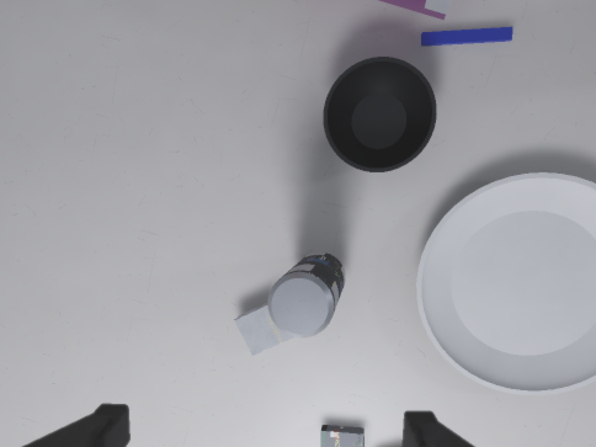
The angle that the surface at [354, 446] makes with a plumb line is 90 degrees.
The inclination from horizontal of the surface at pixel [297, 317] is 0 degrees.
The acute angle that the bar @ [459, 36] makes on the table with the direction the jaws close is 1 degree.
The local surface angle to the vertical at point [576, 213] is 69 degrees.
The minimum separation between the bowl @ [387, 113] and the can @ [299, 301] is 89 millimetres.
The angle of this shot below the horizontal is 80 degrees.
